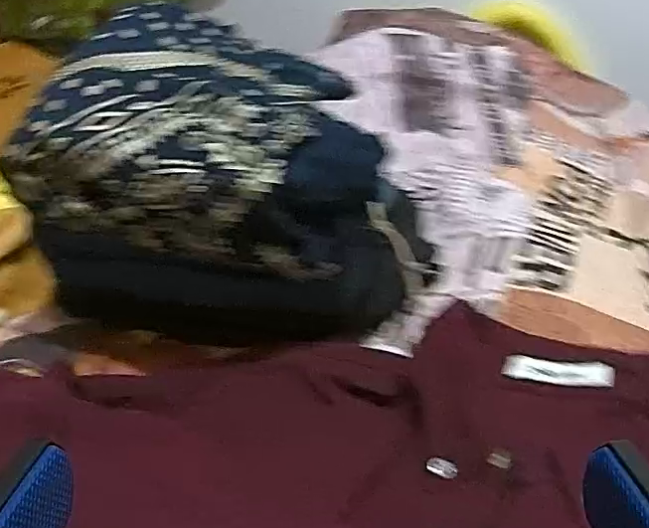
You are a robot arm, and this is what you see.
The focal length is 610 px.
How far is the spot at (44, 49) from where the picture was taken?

153.5 centimetres

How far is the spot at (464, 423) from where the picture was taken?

32.8 centimetres

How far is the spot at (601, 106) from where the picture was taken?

74.8 centimetres

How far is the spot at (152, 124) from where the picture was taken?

34.0 centimetres

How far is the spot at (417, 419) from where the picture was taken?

34.0 centimetres

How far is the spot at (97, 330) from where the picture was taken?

46.3 centimetres

